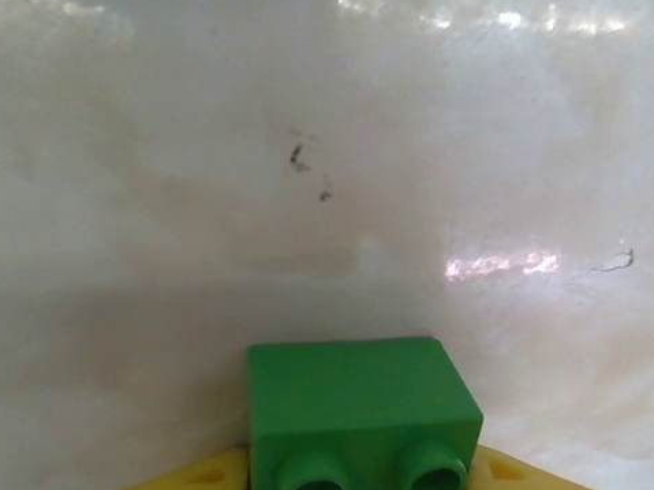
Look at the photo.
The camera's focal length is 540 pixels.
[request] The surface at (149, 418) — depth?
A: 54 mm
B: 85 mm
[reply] B
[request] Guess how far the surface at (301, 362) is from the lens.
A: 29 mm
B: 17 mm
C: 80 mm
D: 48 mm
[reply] C
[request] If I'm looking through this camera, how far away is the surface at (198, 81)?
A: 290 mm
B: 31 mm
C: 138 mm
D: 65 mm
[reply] D
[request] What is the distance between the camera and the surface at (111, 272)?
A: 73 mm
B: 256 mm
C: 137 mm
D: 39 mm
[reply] A
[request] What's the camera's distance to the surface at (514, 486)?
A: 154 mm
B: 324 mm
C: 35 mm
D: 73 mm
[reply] D
